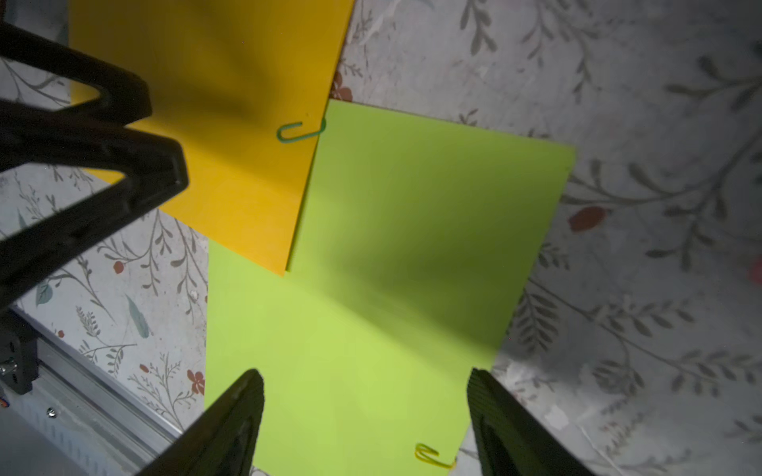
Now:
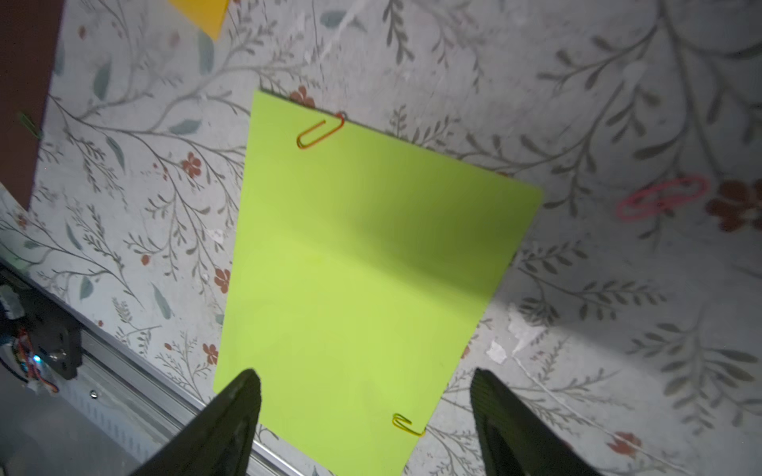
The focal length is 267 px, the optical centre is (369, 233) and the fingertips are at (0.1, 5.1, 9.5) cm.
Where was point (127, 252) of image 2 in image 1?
[96, 256]
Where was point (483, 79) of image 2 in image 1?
[588, 85]
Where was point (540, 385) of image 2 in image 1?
[607, 459]
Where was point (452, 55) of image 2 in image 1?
[550, 49]
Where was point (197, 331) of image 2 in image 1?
[181, 355]
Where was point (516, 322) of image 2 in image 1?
[588, 386]
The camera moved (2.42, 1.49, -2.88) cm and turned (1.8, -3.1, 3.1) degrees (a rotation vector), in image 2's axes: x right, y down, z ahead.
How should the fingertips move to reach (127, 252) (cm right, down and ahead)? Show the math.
Same point in image 1: (96, 256)
Lens distortion: small
Without the rotation = (96, 256) rotated by (-1.8, 3.1, -3.1) degrees = (125, 277)
Shift in y = 277 - 252 = 25 px
Pixels from centre = 277 - 233 = 44 px
Depth = (focal length * move down - pixels from centre * move ahead) / shift = (267 * 1.49 - 44 * (-2.88)) / 25 = (397.83 - (-126.72)) / 25 = 524.55 / 25 = 21.0 cm
Right of the camera = (x - centre x) * depth / focal length = (127 - 369) * 21.0 / 267 = -19.0 cm
Down from the camera = (y - centre y) * depth / focal length = (252 - 233) * 21.0 / 267 = 1.5 cm
Offset = (right, down, depth) - fingertips = (-19.0, 1.5, 21.0) - (0.1, 5.1, 9.5) = (-19.1, -3.6, 11.5) cm
Would closing now pinch that exact spot? no
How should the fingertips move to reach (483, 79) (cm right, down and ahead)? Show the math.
Same point in image 1: (588, 85)
Lens distortion: small
Without the rotation = (588, 85) rotated by (-1.8, 3.1, -3.1) degrees = (600, 77)
Shift in x = 600 - 483 = 117 px
Pixels from centre = 600 - 369 = 231 px
Depth = (focal length * move right - pixels from centre * move ahead) / shift = (267 * 2.42 - 231 * (-2.88)) / 117 = (646.14 - (-665.28)) / 117 = 1311.42 / 117 = 11.2 cm
Right of the camera ~ 4.8 cm
Down from the camera ~ -6.1 cm
Offset = (right, down, depth) - fingertips = (4.8, -6.1, 11.2) - (0.1, 5.1, 9.5) = (4.7, -11.2, 1.7) cm
Would closing now pinch that exact spot? no
